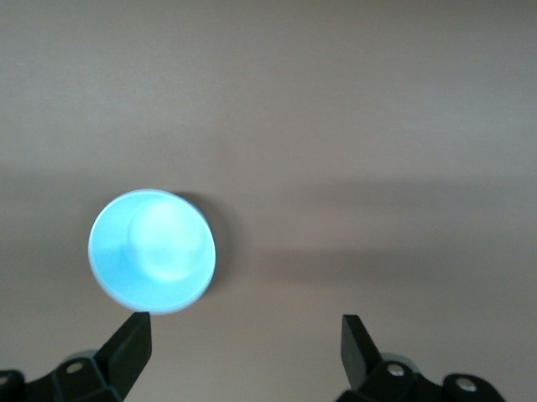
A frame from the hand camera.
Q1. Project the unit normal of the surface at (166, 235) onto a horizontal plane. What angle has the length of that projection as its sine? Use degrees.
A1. 2 degrees

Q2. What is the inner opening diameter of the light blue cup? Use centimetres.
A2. 11.4cm

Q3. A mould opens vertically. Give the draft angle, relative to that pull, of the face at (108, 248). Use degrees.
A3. 21 degrees

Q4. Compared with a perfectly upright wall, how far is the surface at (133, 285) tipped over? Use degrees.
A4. 20 degrees

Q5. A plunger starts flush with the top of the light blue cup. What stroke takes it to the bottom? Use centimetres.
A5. 4.0cm

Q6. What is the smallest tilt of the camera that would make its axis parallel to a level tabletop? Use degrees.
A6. 80 degrees

